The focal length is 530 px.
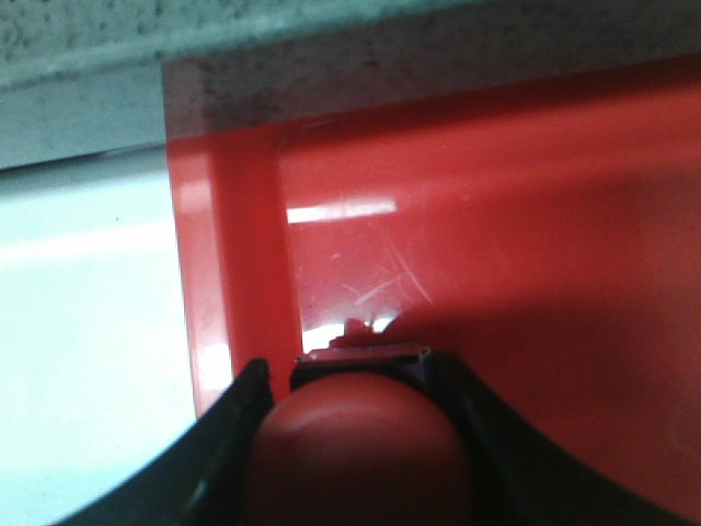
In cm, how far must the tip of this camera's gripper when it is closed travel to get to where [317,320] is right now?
5.1

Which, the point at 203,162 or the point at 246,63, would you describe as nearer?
the point at 246,63

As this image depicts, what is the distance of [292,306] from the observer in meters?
0.168

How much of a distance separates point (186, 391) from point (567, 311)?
121 millimetres

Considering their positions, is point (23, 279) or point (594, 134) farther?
point (23, 279)

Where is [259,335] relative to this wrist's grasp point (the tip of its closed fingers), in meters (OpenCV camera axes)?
(-0.029, -0.006, 0.044)

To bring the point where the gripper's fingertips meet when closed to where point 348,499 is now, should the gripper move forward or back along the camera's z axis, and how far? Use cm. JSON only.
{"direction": "back", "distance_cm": 3.7}

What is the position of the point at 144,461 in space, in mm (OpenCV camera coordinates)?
(-69, 69, 177)

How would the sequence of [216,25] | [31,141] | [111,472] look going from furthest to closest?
[111,472], [31,141], [216,25]

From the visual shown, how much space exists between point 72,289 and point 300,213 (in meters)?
0.084

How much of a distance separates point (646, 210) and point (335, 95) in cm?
9.4

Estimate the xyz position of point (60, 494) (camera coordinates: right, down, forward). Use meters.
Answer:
(-0.098, 0.081, 0.181)

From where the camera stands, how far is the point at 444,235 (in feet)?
0.529

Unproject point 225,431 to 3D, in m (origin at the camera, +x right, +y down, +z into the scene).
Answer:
(-0.020, 0.028, 0.084)

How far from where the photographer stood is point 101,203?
0.598 feet

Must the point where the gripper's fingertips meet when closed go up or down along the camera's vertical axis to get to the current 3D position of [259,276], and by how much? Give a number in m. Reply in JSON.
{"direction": "up", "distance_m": 0.024}

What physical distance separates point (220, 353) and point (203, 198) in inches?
1.72

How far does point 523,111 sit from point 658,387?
8.6 cm

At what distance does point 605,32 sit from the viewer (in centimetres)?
10.7

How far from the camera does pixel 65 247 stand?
0.603ft

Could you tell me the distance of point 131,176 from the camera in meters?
0.181

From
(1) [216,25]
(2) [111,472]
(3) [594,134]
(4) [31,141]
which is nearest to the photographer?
(1) [216,25]

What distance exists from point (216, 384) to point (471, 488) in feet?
0.280

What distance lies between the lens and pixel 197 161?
6.00 inches

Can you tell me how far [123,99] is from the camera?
10.4 centimetres

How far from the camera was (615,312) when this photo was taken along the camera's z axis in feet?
0.502

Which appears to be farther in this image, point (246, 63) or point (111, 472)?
point (111, 472)
